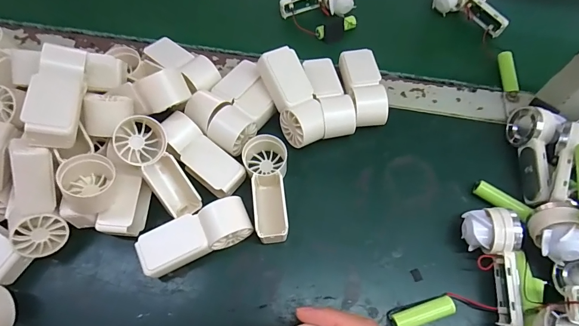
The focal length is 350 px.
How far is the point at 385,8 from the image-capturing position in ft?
1.650

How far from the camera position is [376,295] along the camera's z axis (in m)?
0.296

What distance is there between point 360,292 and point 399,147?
14.2cm

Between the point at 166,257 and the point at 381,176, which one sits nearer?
the point at 166,257

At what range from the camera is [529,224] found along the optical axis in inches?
11.47

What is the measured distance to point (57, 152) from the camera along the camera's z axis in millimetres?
274

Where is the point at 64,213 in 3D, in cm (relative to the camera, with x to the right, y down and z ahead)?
(-18.7, 4.2, 29.2)

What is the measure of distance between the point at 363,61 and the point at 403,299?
234mm

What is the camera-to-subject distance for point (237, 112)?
0.337 m

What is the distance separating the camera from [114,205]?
30.4 centimetres

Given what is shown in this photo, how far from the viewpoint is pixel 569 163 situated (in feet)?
0.974

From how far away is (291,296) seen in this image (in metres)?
0.295

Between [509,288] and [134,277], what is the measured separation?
30.5 cm

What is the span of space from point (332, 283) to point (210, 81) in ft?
0.730

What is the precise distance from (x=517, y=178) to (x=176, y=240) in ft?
1.047

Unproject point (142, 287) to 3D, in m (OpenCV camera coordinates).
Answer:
(-0.124, 0.105, 0.298)

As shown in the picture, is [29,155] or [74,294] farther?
[74,294]

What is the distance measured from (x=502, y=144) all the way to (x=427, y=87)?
0.096 meters

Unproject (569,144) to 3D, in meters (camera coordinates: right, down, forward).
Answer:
(0.243, -0.016, 0.306)

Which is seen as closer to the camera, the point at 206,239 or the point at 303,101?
the point at 206,239

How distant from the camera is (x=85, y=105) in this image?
29.6 cm
